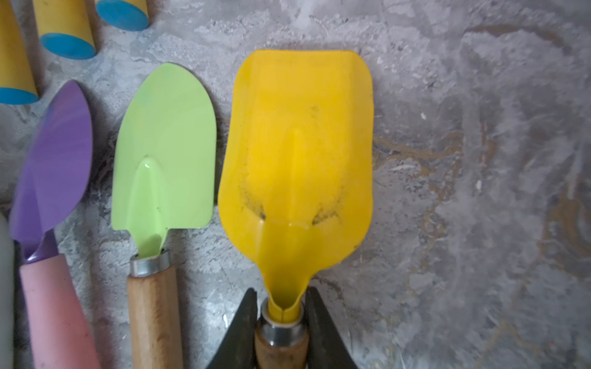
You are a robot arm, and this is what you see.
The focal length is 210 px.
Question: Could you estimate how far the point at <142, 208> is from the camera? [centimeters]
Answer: Approx. 11.4 cm

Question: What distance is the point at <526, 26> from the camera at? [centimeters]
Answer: Approx. 9.1 cm

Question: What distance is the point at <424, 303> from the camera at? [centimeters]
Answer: Approx. 9.6 cm

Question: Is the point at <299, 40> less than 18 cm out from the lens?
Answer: Yes

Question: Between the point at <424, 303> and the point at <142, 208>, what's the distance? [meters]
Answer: Approx. 0.150 m

